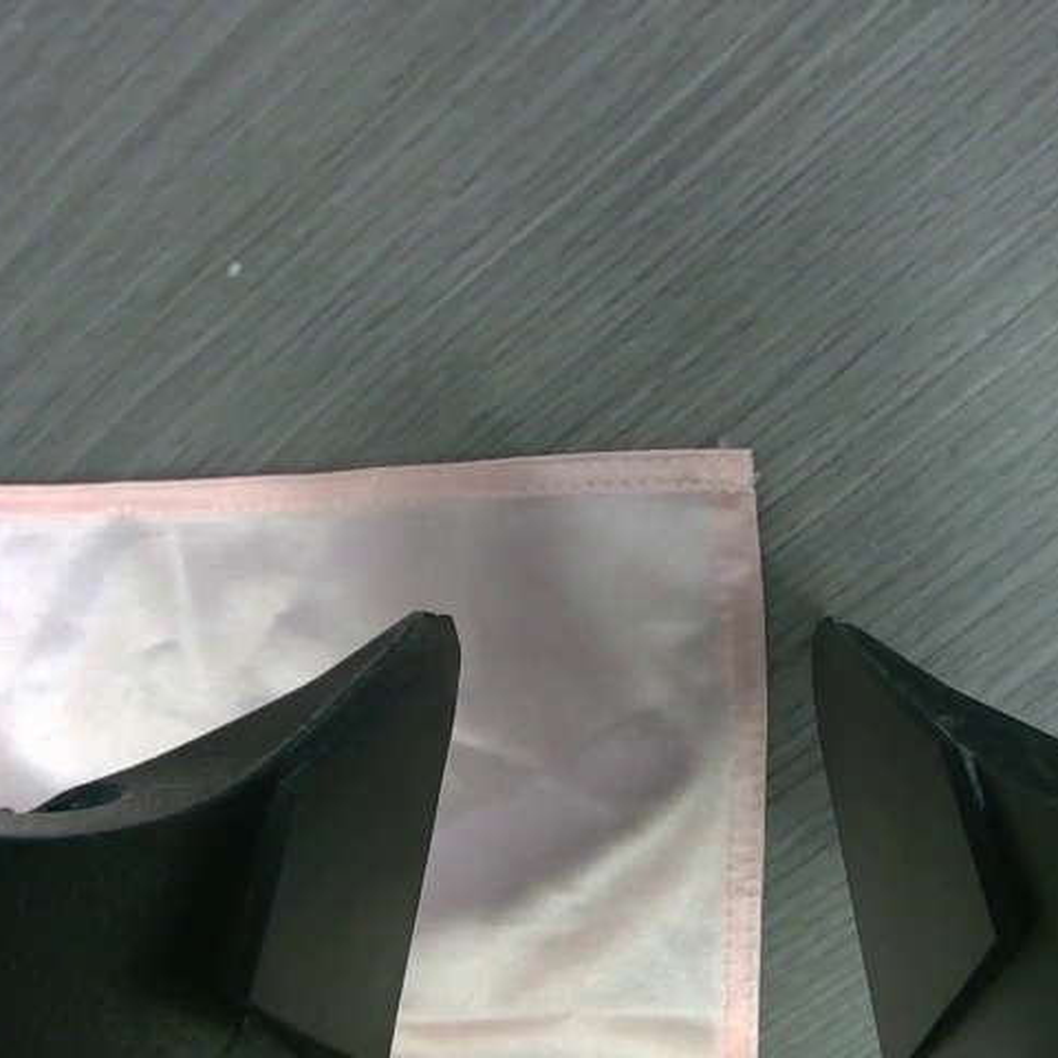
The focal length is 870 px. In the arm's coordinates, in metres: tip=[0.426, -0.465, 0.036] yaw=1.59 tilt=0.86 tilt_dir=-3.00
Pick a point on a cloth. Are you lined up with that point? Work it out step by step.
Cloth: pixel (124, 616)
Where the gripper would land if lowered vertically: (641, 630)
Offset right in the image: about -0.106 m
Offset up in the image: about 0.001 m
Image right, in the arm's axes = (cos(yaw), sin(yaw)) = (cos(1.59), sin(1.59)) = (-0.019, 1.000)
Image up, in the arm's axes = (-sin(yaw), cos(yaw)) = (-1.000, -0.019)
Move = offset right * image right + offset up * image up = -0.106 * (-0.019, 1.000) + 0.001 * (-1.000, -0.019) = (0.001, -0.106) m
Goal = tip + move = (0.426, -0.465) + (0.001, -0.106) = (0.427, -0.571) m
Length of the move = sqrt(0.001^2 + (-0.106)^2) = 0.106 m
Lined up (within 0.02 m)? 0.106 >= 0.02, so no
